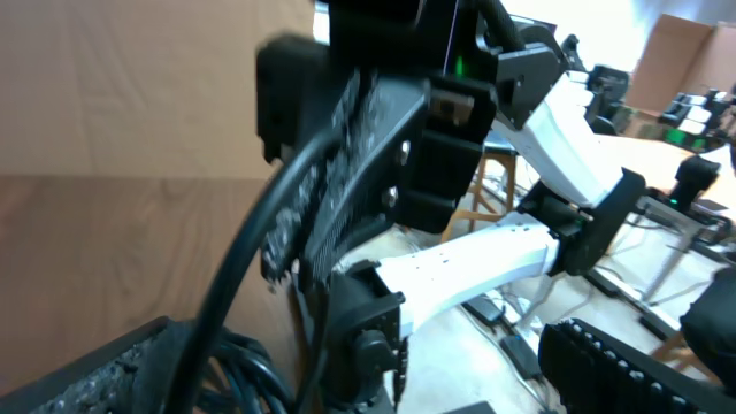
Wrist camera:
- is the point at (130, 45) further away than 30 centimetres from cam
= yes
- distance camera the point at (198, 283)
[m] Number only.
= 0.526
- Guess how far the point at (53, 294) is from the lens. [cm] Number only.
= 46.0
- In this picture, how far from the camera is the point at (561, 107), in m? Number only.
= 0.301
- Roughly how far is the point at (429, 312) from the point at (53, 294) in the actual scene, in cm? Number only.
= 46.3
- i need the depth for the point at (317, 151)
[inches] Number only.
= 4.5
